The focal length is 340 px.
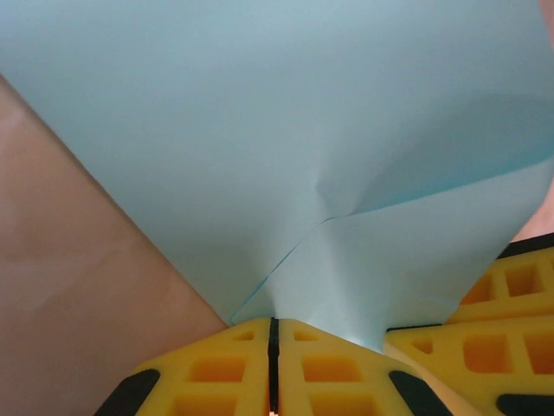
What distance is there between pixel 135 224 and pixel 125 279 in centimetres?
1.2

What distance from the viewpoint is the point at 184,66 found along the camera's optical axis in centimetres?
6.7

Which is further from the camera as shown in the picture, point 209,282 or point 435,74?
point 435,74

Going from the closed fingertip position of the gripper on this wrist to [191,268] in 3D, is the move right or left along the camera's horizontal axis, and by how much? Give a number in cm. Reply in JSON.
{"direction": "left", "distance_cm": 1.9}

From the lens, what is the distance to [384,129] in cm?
10.1

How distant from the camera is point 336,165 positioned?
0.306 feet

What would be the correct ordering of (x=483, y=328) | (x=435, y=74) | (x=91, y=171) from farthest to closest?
(x=435, y=74), (x=483, y=328), (x=91, y=171)

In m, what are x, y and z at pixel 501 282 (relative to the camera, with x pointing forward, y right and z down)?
(0.092, 0.063, 0.020)

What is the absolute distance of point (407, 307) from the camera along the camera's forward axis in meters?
0.100

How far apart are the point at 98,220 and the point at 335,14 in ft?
0.239

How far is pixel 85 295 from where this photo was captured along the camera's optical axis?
0.067m

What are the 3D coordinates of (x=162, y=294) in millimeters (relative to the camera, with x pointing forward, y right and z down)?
(76, -24, 19)

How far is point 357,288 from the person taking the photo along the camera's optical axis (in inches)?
3.99

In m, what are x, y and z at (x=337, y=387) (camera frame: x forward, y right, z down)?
(0.059, 0.011, 0.031)

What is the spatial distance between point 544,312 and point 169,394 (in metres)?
0.086

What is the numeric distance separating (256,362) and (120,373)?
0.031 m

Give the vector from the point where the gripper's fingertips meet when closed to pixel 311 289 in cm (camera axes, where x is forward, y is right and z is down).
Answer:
(0.4, 1.1, -1.2)

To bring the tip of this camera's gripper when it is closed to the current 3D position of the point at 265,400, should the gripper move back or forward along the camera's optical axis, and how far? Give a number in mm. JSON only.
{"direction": "back", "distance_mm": 36}

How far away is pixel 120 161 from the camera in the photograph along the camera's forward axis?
6.6 cm

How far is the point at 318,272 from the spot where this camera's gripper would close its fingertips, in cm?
2.1

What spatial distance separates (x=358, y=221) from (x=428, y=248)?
2.2cm

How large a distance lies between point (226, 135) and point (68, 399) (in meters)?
0.064

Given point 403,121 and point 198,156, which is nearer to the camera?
point 198,156

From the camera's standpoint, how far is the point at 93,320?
69mm

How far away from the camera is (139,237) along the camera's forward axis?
2.79 inches

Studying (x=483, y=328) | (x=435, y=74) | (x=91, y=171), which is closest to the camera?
(x=91, y=171)
